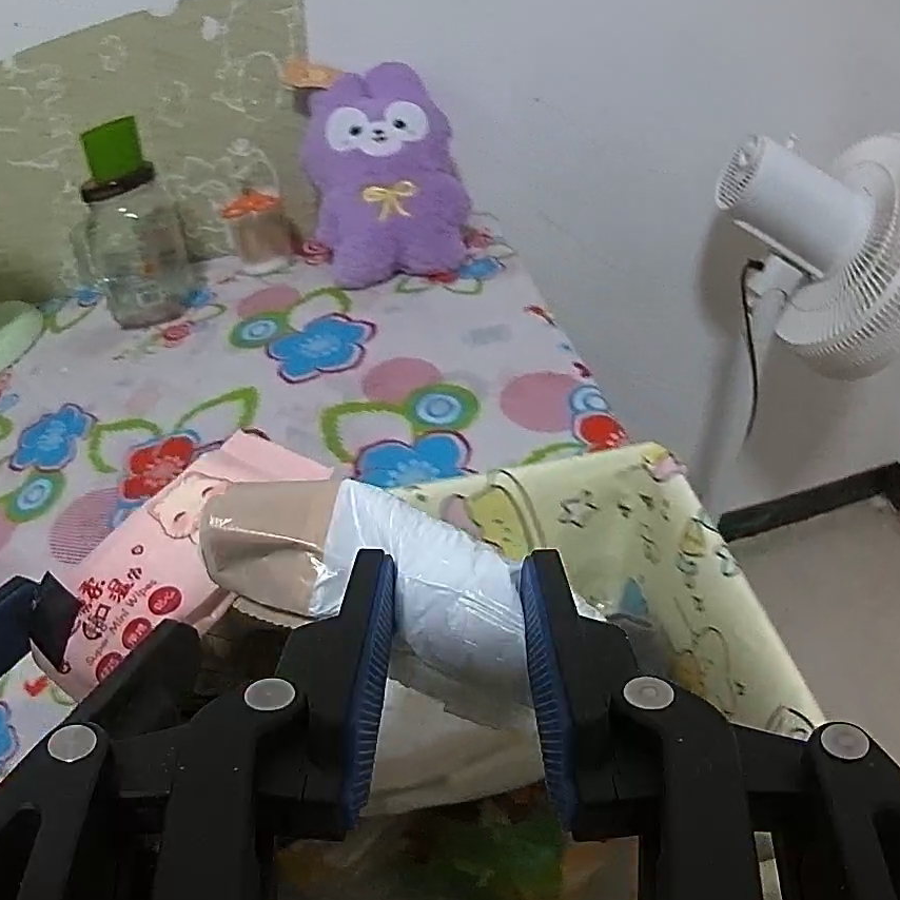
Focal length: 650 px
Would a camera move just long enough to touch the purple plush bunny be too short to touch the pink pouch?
no
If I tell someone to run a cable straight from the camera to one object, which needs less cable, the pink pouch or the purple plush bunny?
the pink pouch
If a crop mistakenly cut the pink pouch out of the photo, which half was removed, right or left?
left
